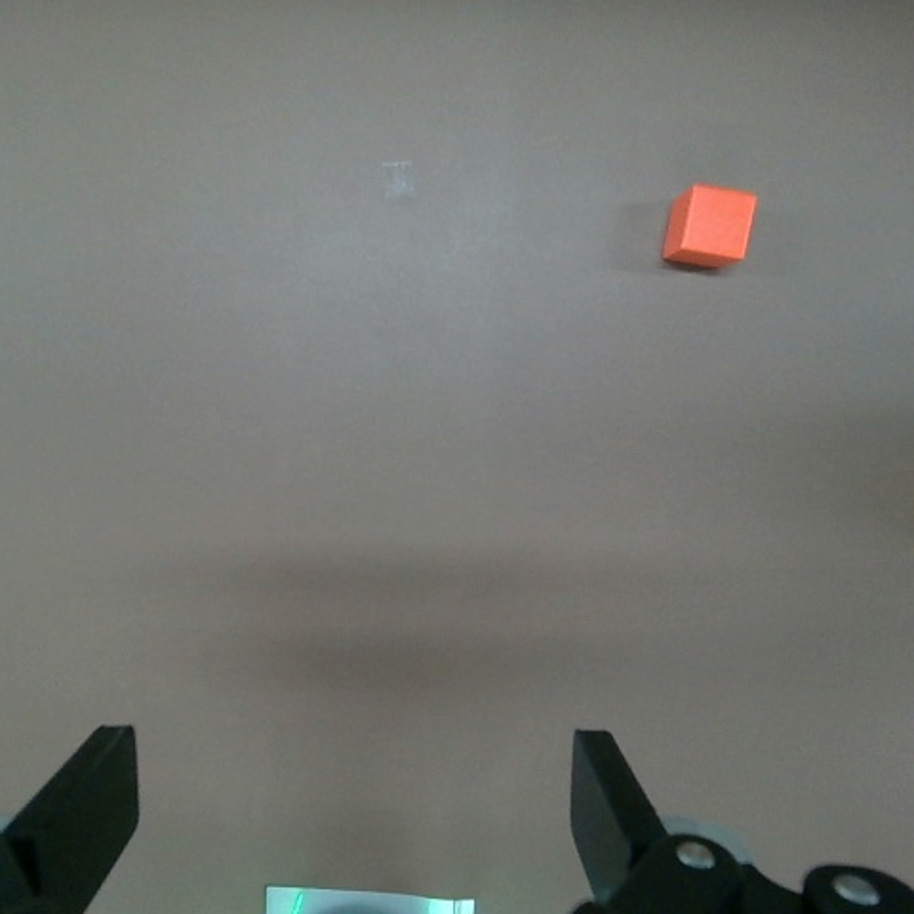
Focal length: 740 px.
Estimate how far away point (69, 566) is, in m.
0.66
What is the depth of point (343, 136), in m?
0.60
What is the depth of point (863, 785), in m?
0.66
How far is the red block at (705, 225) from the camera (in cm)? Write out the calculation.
Physical span ≈ 5.9 cm
Opposite edges: (671, 218), (749, 234)
Apparent span = sqrt((749 - 671)^2 + (234 - 218)^2) = 80 px
Distance from the camera = focal length * physical span / apparent span = 740 * 5.9 / 80 = 54.6 cm
